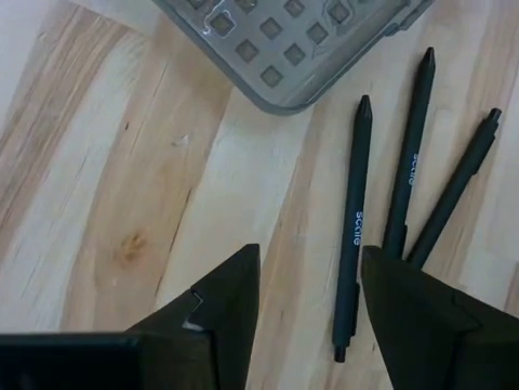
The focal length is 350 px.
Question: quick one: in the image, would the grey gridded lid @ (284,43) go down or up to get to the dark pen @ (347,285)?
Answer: down

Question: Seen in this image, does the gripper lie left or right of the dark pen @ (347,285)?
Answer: left

